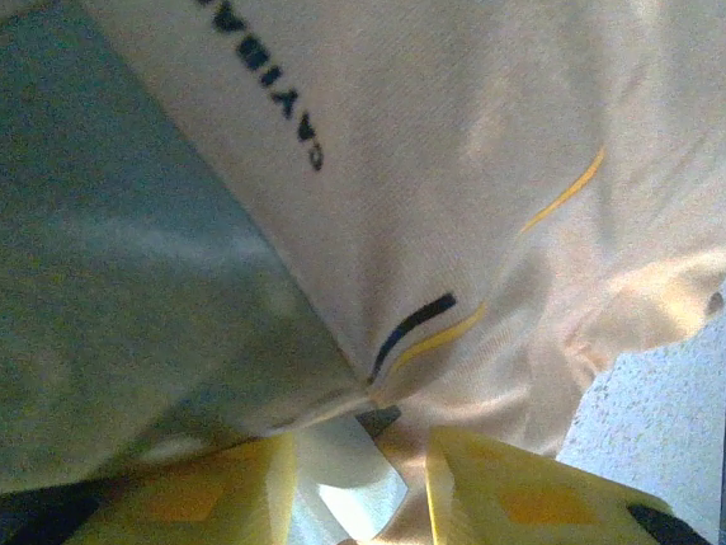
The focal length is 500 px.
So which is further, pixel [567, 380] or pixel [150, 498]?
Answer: Pixel [567, 380] sits farther back.
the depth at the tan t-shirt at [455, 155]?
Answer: The depth is 8.1 centimeters.
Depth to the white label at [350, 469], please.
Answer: 9.7 centimeters, roughly.
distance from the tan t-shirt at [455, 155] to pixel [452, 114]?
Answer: About 0.7 centimeters.
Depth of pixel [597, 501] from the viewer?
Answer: About 6.4 centimeters from the camera.
